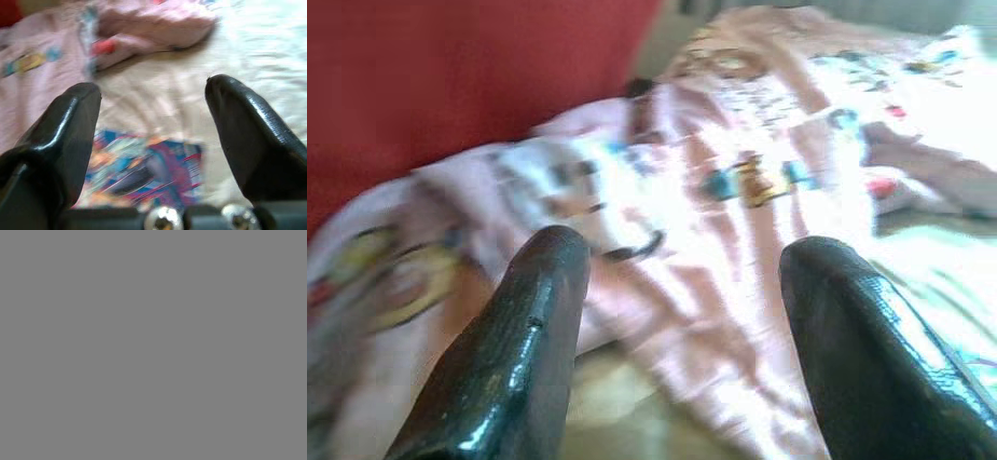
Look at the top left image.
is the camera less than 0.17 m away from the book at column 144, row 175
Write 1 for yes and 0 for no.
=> 0
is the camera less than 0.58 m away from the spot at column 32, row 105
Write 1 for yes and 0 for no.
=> 1
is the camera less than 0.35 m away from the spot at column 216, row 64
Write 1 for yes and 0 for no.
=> 0
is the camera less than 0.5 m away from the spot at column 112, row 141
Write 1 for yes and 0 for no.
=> 1
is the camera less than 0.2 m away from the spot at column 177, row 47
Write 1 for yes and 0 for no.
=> 0
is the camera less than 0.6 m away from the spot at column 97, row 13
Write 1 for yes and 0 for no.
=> 1
